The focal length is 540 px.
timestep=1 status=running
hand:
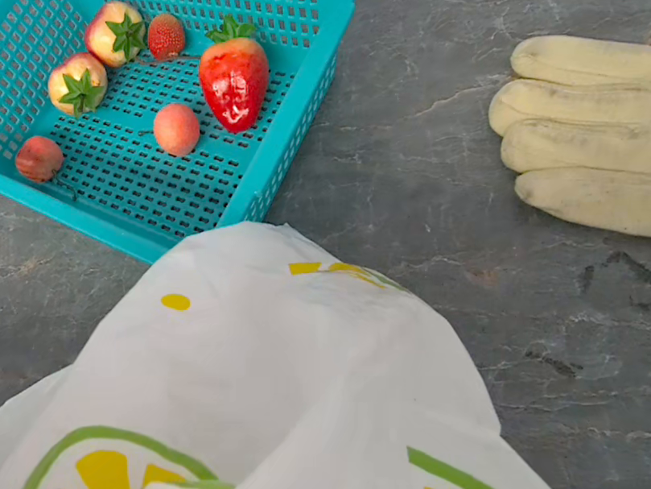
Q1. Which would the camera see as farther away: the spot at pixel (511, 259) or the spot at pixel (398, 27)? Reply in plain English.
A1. My answer is the spot at pixel (398, 27).

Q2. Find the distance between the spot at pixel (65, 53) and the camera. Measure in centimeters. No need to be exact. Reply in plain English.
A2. Estimated at 53 cm.

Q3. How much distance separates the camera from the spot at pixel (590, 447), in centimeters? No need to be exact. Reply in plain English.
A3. Somewhere near 35 cm.

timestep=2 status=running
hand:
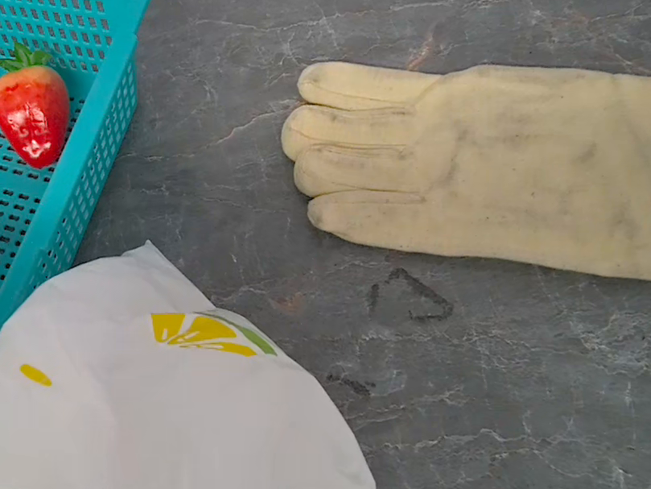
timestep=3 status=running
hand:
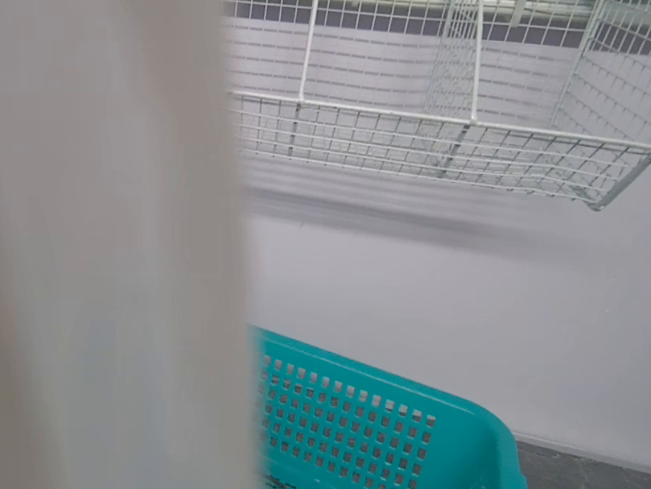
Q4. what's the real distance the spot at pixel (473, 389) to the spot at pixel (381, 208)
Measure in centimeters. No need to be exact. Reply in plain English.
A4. Approximately 21 cm.

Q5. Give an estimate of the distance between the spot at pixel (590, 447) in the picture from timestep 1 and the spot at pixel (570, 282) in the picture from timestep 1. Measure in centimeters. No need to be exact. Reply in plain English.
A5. Just about 9 cm.

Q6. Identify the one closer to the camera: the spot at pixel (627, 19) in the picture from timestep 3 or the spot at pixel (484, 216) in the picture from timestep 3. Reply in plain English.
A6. The spot at pixel (627, 19) in the picture from timestep 3 is in front.

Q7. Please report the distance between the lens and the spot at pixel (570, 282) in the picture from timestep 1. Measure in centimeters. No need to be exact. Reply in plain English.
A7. I'd say 39 cm.

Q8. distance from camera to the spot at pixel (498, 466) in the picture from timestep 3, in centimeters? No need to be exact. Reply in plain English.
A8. The depth is 42 cm.

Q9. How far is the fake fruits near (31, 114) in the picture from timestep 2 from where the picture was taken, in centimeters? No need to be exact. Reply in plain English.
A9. The fake fruits near (31, 114) in the picture from timestep 2 sits about 37 cm away.

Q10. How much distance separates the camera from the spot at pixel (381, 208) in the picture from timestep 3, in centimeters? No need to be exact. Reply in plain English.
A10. Somewhere near 58 cm.

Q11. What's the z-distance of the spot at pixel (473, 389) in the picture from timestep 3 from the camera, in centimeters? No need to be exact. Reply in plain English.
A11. Maybe 64 cm.

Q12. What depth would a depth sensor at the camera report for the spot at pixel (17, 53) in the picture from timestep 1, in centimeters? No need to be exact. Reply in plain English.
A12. Roughly 49 cm.

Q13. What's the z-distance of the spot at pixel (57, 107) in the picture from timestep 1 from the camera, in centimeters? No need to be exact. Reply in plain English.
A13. Around 53 cm.

